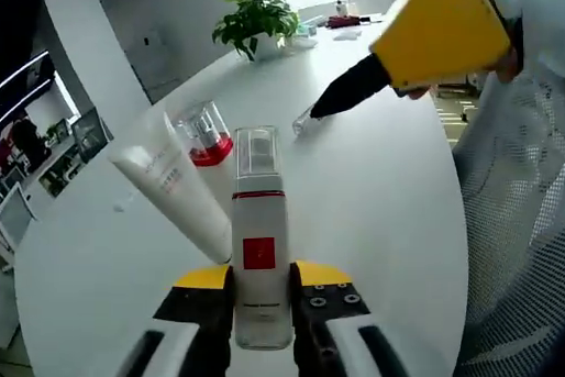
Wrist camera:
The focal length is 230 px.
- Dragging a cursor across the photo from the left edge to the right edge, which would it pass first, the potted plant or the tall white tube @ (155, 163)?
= the tall white tube
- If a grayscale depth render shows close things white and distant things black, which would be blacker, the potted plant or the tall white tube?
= the potted plant
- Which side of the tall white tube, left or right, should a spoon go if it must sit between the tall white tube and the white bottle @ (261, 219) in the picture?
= right
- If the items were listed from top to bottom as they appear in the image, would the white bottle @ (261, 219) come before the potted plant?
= no
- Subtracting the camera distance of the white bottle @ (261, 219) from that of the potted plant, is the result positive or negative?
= positive
